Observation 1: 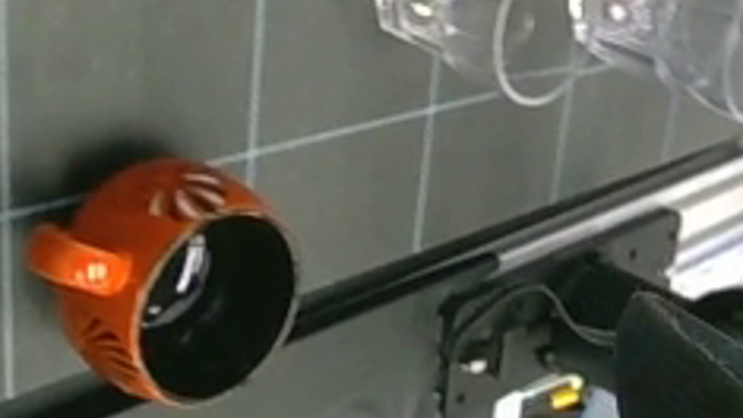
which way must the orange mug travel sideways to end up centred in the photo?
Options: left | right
right
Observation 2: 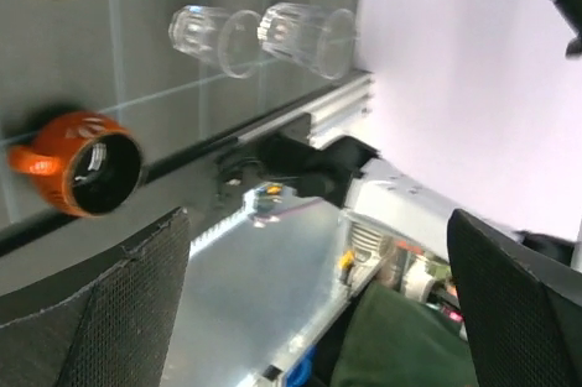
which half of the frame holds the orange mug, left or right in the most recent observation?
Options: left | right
left
